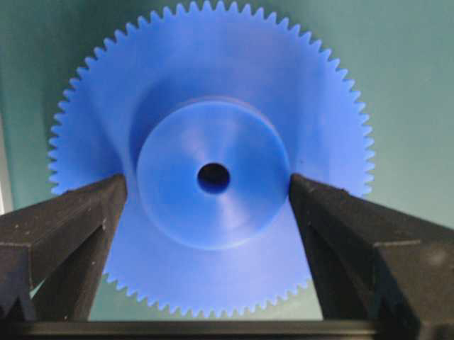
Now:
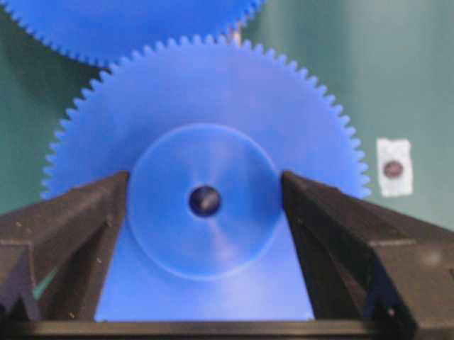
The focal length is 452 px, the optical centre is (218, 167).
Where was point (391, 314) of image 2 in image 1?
on the gripper
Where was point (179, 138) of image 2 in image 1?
moved
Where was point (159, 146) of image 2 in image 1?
moved
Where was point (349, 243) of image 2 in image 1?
on the gripper
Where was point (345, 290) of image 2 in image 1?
on the gripper
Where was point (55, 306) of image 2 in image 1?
on the gripper
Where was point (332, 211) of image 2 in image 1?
on the gripper
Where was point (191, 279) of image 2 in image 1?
out of view
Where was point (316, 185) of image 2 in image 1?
on the gripper
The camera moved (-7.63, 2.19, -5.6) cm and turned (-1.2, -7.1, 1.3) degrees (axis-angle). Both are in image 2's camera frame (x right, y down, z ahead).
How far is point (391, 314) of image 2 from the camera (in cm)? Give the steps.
Same point in image 1: it moves with the camera, so can't triangulate
Depth by eye ≈ 8.6 cm
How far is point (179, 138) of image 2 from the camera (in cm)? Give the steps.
Same point in image 1: it moved, so can't triangulate
Depth by eye ≈ 15.4 cm
